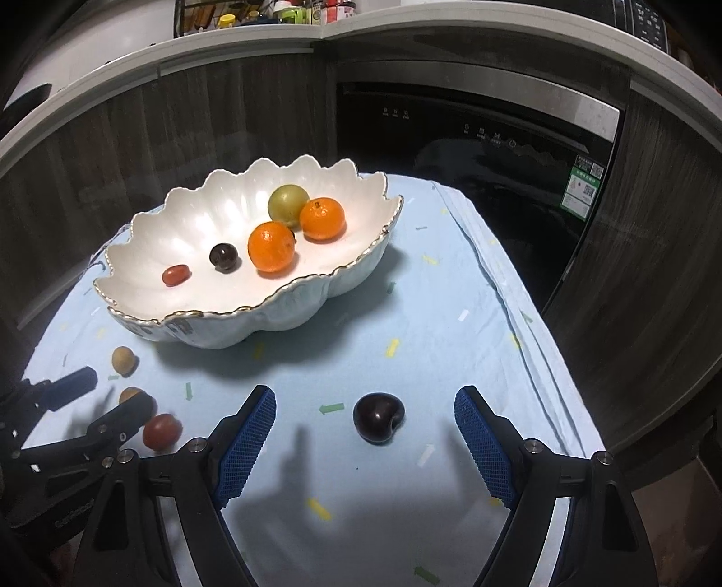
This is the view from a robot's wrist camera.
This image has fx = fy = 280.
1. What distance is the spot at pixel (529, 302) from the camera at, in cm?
About 22.0 centimeters.
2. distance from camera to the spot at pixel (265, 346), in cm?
About 19.3 centimeters.
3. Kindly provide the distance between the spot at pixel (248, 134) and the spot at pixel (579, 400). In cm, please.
About 71.7 centimeters.
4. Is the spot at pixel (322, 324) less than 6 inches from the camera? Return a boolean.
False
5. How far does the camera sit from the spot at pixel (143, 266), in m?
About 0.217 meters.
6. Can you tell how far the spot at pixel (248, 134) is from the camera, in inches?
About 19.6 inches.
